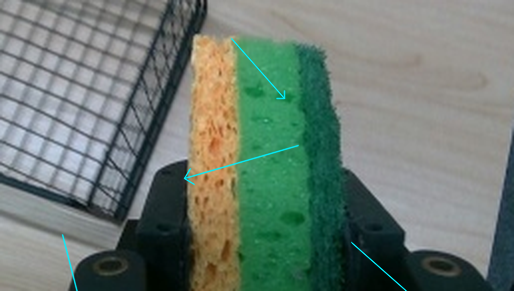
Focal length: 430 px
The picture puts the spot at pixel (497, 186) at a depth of 27 cm.
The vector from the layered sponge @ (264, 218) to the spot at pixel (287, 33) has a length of 22 cm.
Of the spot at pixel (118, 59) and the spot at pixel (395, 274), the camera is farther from the spot at pixel (118, 59).
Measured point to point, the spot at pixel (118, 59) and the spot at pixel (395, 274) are 23 cm apart.
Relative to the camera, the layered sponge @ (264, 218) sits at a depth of 7 cm.
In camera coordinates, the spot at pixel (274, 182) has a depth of 8 cm.
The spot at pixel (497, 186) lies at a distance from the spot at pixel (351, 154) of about 9 cm.
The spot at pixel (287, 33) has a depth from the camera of 28 cm.
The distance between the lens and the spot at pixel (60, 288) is 22 cm.
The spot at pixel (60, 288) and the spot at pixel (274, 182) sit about 20 cm from each other.
